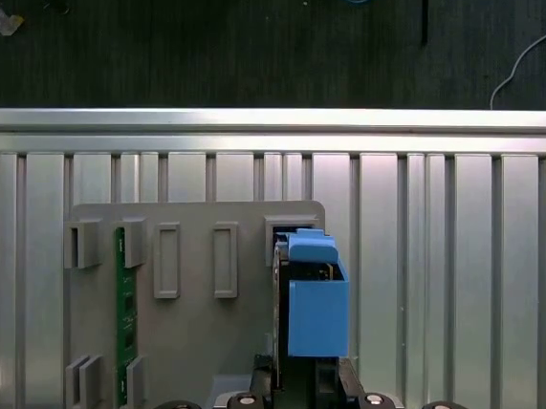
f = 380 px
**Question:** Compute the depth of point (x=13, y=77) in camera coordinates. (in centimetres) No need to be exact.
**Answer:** 116

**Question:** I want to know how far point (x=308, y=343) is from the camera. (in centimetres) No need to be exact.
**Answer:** 12

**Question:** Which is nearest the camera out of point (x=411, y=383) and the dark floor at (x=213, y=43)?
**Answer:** point (x=411, y=383)

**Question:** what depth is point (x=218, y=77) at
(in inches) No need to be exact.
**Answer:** 45

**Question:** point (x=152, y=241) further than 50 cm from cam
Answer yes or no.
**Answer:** no

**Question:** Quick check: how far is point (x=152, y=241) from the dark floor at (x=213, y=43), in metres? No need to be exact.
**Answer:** 0.98

